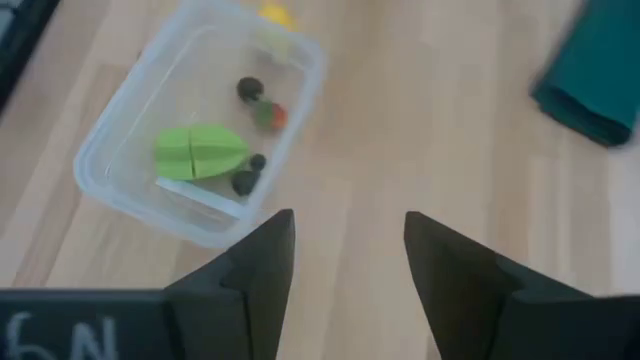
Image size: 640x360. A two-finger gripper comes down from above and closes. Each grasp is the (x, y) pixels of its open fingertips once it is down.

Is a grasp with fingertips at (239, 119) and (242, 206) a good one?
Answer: No

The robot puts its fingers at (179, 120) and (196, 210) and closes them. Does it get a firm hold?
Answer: No

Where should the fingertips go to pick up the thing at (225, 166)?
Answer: [[200, 124], [202, 200]]

